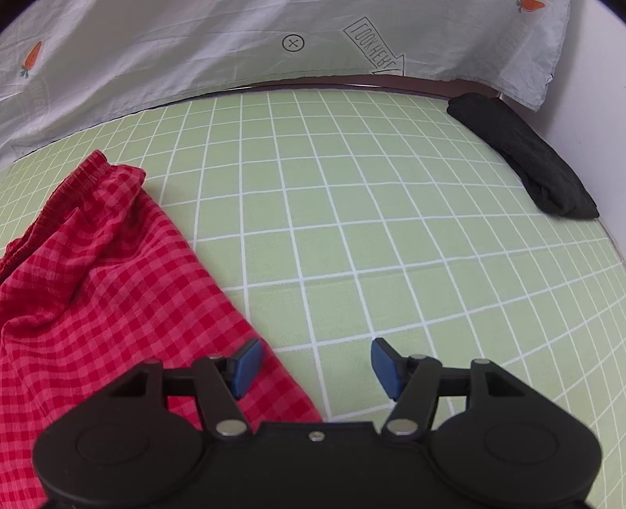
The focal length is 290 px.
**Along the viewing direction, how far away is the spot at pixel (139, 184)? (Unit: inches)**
about 7.7 in

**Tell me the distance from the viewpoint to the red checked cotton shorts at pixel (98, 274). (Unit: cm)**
about 16.1 cm

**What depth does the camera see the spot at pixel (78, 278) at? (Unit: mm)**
about 158 mm

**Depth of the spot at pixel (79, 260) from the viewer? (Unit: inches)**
about 6.1 in

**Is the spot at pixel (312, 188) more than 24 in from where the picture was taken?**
no

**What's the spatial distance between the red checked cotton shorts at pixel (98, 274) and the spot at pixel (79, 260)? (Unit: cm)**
about 2.0 cm

